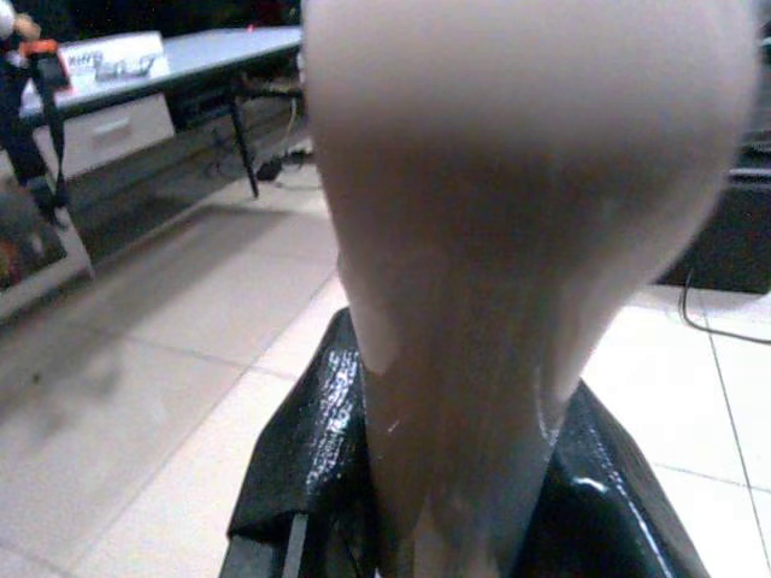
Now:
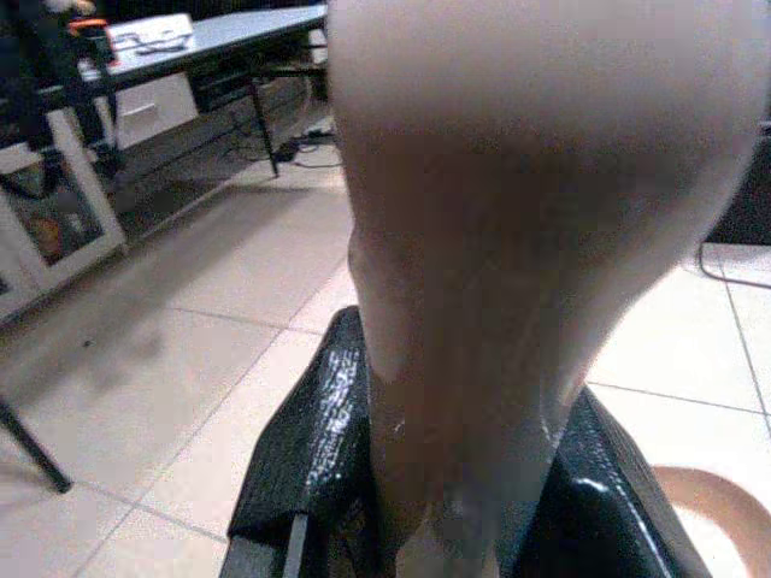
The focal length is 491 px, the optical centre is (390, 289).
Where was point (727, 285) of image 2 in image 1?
[710, 337]
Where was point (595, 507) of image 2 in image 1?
on the gripper
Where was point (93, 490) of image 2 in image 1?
[18, 554]
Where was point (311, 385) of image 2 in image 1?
on the gripper
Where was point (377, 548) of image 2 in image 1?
on the gripper
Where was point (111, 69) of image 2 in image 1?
[59, 98]
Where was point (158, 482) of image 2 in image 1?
[97, 543]
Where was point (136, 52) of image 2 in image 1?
[95, 76]
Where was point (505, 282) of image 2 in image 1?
moved
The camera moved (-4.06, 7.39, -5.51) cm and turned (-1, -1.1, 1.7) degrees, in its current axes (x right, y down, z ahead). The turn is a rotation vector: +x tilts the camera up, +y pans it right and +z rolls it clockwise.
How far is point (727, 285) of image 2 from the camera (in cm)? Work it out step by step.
Match in image 1: (710, 337)
Lens distortion: small
Without the rotation = (710, 337) rotated by (1, 1.1, -1.7) degrees = (724, 319)
Shift in y = 319 - 285 = 34 px
Pixels from centre = 319 - 289 = 30 px
Depth = (focal length * move down - pixels from centre * move ahead) / shift = (491 * 7.39 - 30 * (-5.51)) / 34 = (3628.49 - (-165.3)) / 34 = 3793.79 / 34 = 111.6 cm
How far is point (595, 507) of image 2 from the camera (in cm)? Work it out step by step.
Match in image 1: it moves with the camera, so can't triangulate
Depth by eye ~ 5.6 cm
